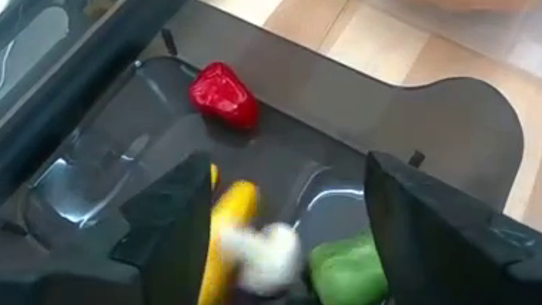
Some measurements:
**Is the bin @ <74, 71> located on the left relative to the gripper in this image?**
yes

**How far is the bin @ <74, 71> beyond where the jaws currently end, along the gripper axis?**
Roughly 12.5 cm.

